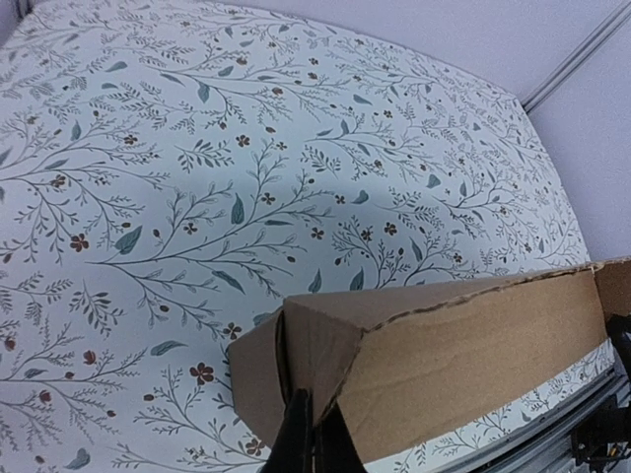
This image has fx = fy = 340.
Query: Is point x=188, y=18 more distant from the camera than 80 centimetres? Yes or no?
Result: No
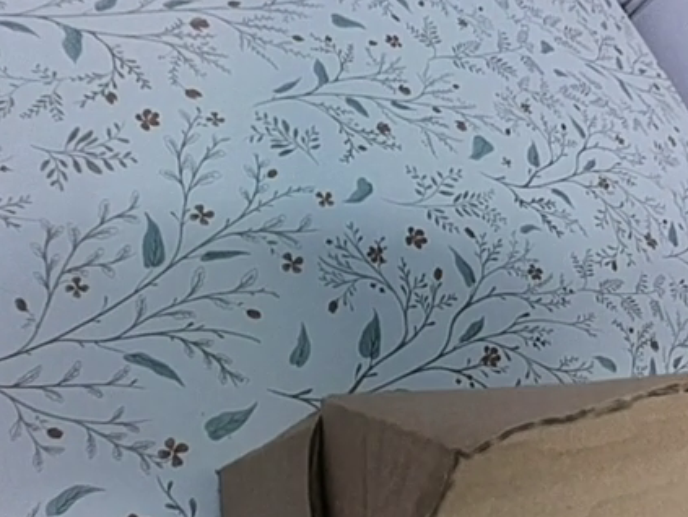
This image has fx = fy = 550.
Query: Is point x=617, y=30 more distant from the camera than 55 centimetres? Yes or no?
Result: Yes
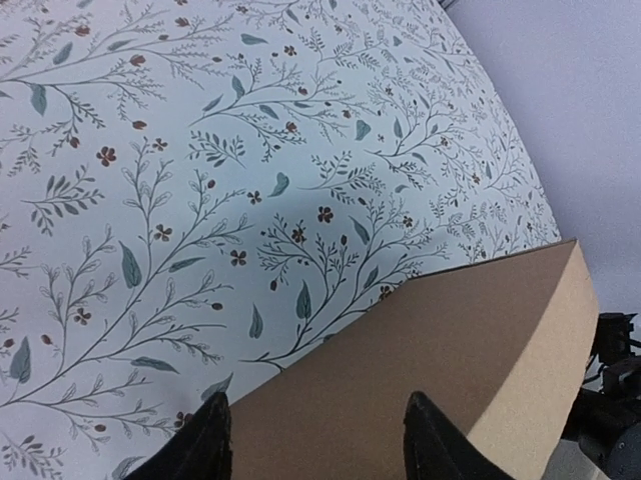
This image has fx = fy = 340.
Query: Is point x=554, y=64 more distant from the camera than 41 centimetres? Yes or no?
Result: Yes
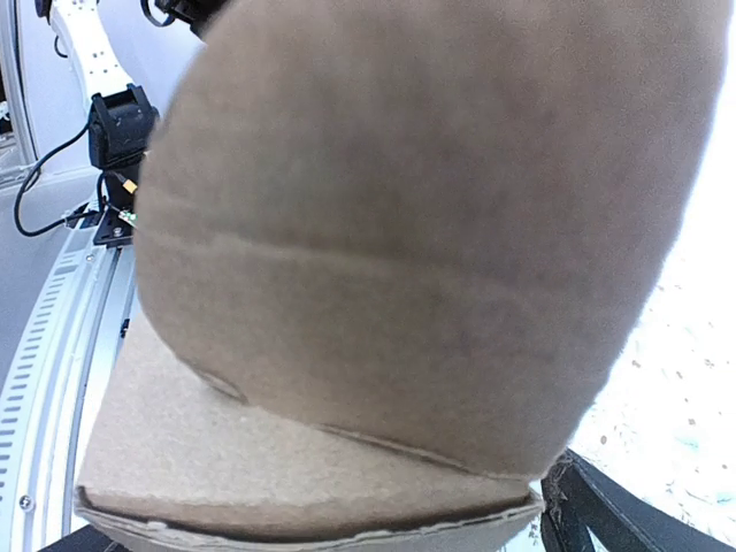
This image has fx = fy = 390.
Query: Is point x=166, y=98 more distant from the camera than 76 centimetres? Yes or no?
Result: No
